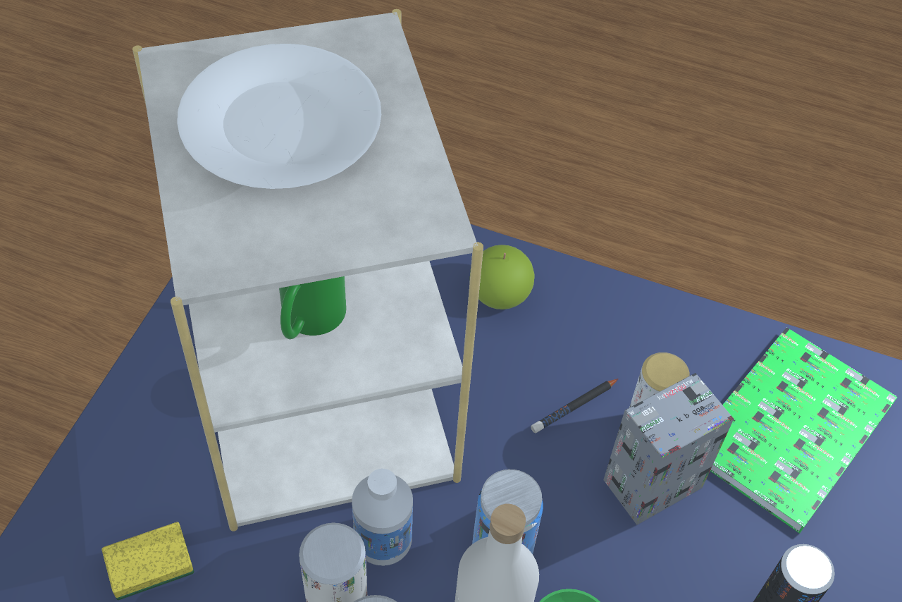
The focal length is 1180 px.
> Estimate how far the bottle near (383,517) lies from the box near (666,447) in the physical scene. Give it in metres. Return JSON.
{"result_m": 0.30}
> Estimate how far the plate near (279,115) lies from the spot at pixel (490,117) in the physical scene. Give it in metres. Return JSON.
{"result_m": 1.69}
> Estimate how far the spot at pixel (719,211) lies from the sponge near (147,560) in the physical scene. Give it in metres. Return JSON.
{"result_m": 1.69}
